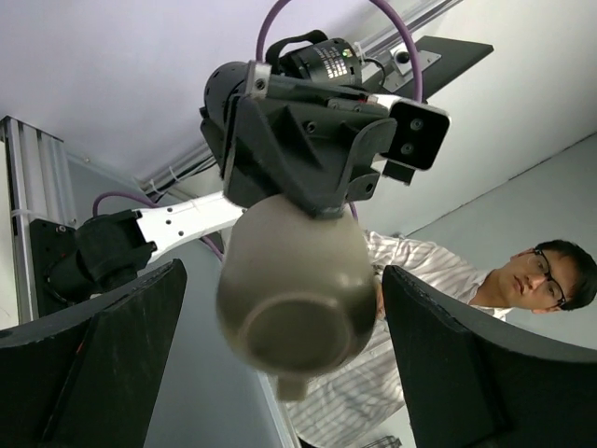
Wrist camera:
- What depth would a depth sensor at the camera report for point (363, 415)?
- 1.049 meters
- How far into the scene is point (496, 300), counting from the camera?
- 1.119 meters
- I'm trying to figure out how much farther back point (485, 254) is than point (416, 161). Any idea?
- 1.630 meters
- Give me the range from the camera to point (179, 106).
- 0.694 meters
